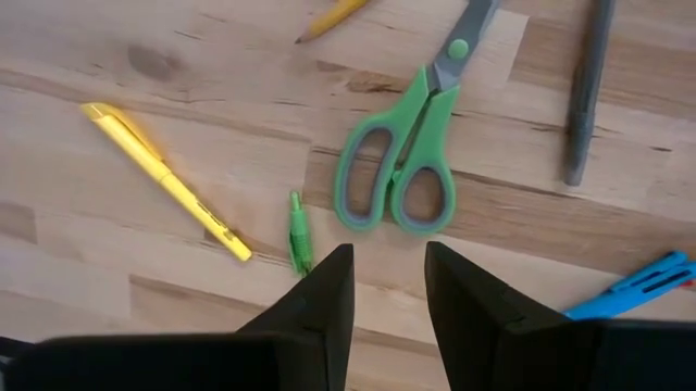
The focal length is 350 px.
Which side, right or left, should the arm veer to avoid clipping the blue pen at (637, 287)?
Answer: left
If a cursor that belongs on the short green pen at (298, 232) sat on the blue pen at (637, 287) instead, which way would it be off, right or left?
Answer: right
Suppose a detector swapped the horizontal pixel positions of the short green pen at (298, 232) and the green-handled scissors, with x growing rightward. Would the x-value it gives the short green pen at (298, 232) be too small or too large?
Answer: too large
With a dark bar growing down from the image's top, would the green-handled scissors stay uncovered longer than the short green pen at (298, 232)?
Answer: no
